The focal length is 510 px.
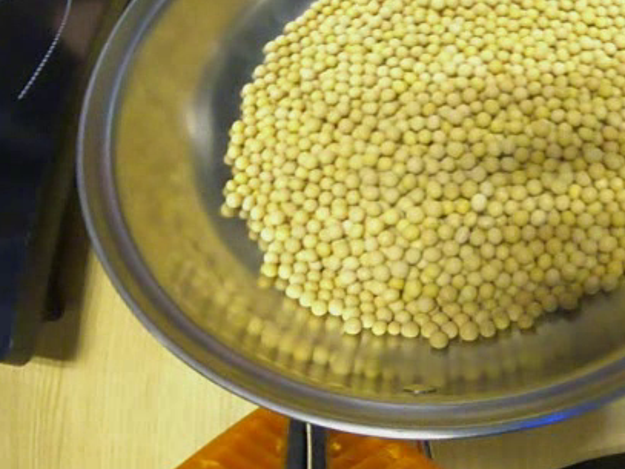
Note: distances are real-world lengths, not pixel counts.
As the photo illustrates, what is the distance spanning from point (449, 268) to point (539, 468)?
0.327 feet

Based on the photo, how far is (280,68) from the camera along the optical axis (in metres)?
0.222

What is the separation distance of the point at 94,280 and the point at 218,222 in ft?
0.315

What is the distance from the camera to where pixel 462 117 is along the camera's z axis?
0.608 ft

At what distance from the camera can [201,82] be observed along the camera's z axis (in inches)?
8.64

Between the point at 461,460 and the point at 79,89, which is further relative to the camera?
the point at 79,89

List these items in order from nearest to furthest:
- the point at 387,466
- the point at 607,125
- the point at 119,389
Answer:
the point at 387,466, the point at 607,125, the point at 119,389

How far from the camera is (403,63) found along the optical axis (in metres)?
0.202

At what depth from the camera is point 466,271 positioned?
168mm

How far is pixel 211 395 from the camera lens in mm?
207

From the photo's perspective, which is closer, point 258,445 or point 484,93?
point 258,445

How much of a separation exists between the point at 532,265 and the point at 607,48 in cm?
11.1

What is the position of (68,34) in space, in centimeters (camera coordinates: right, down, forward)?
(-15.6, -14.0, 26.2)

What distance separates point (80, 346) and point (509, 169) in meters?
0.227

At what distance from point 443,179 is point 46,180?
188 millimetres

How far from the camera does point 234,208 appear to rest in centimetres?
20.9

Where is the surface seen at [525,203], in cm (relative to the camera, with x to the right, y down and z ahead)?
(7.7, -1.1, 16.7)

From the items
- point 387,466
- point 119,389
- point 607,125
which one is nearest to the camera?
point 387,466

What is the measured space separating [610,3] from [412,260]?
16.0cm

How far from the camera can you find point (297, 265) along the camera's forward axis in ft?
0.625

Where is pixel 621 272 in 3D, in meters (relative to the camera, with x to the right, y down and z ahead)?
(0.106, 0.018, 0.147)

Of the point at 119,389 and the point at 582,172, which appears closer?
the point at 582,172

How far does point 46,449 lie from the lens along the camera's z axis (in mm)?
223
